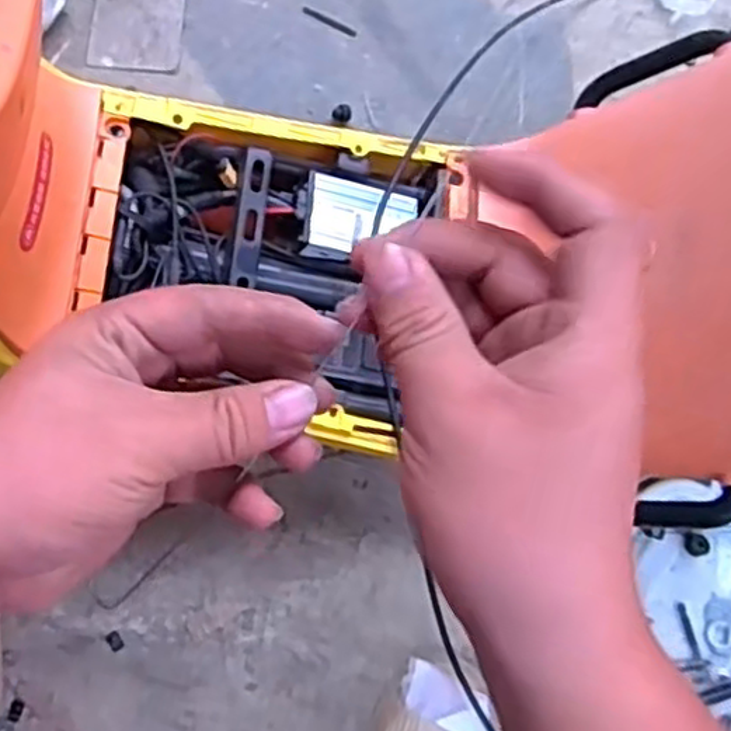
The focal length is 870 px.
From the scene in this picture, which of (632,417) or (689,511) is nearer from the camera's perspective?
(632,417)

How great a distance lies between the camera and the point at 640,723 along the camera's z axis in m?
0.26

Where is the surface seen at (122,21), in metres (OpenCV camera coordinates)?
(-0.260, -0.364, 0.880)

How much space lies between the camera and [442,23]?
951 millimetres

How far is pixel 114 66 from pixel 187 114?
0.791 ft

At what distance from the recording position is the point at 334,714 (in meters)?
0.79

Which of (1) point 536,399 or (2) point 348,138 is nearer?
(1) point 536,399

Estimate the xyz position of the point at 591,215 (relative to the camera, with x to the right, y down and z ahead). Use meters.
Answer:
(0.063, -0.044, 0.266)

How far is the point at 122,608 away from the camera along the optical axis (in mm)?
767

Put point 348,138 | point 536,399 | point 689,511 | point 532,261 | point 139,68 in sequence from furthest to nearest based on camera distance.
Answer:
point 139,68 > point 348,138 > point 689,511 > point 532,261 > point 536,399

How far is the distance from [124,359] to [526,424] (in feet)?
0.41

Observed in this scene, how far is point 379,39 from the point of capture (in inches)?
36.84

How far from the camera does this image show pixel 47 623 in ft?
2.45

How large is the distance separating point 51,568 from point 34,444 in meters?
0.04

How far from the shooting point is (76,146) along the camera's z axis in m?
0.61

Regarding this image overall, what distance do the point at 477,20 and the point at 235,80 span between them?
0.27m

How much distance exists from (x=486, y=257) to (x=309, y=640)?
59.3 centimetres

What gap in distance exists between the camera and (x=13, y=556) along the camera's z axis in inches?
9.67

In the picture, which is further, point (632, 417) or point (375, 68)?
point (375, 68)

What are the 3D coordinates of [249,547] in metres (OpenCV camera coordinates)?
(-0.114, 0.169, 0.810)

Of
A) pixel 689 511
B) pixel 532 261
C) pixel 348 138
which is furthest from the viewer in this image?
pixel 348 138

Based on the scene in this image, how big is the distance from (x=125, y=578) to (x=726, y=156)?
1.901 feet

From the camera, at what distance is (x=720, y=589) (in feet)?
2.90
